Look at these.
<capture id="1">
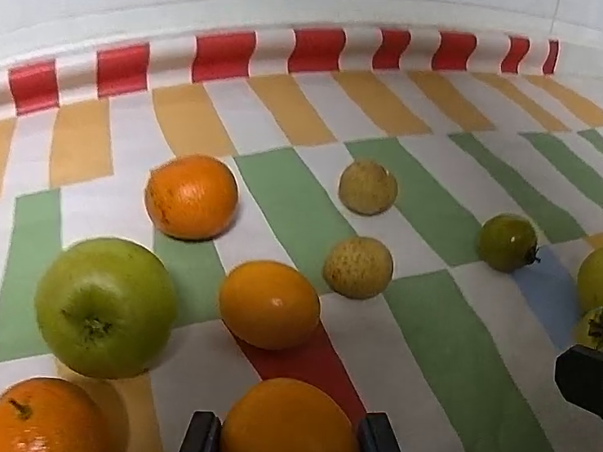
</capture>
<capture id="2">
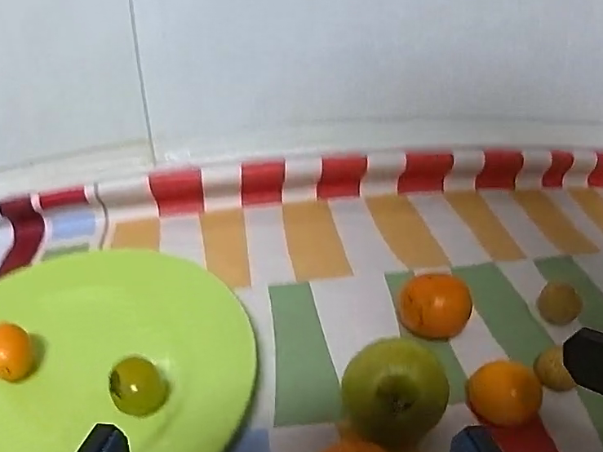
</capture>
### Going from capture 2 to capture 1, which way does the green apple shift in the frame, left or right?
left

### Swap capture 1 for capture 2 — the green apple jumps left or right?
right

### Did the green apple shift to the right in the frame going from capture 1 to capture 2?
yes

